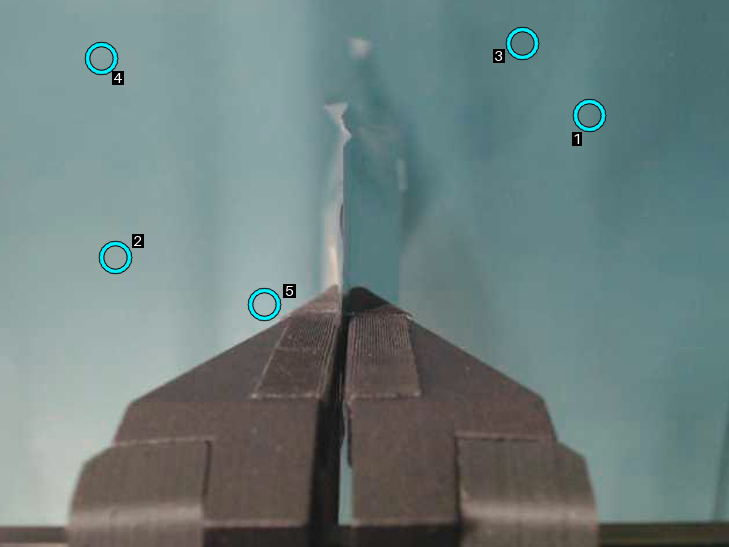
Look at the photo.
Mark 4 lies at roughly 0.277 metres from the camera.
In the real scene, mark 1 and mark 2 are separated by 0.191 metres, point to point.
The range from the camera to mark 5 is 0.299 metres.
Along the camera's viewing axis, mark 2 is 0.302 metres out.
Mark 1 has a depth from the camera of 0.275 metres.
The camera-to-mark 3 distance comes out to 0.270 metres.
